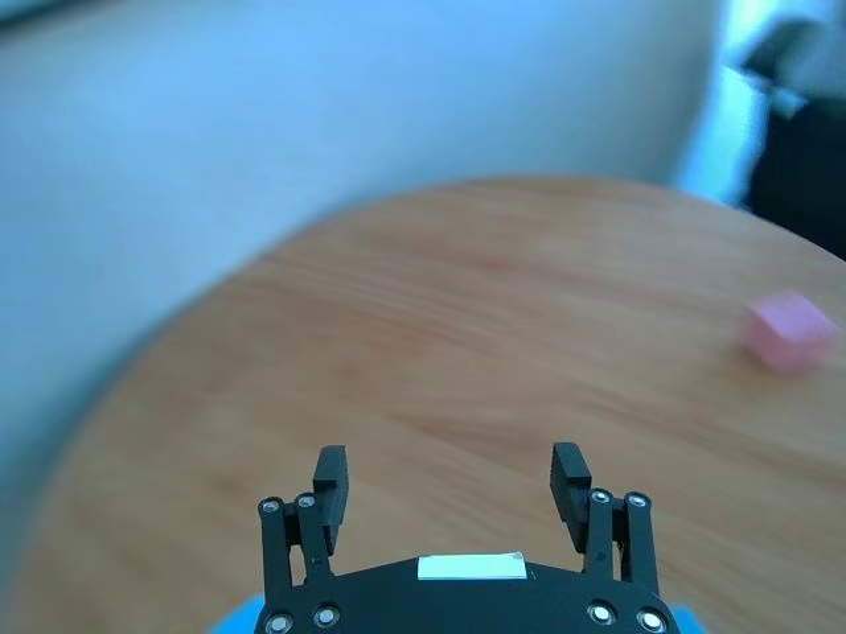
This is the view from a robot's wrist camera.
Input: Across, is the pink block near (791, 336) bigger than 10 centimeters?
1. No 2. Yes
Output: 1
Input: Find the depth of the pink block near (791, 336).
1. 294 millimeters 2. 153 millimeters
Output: 1
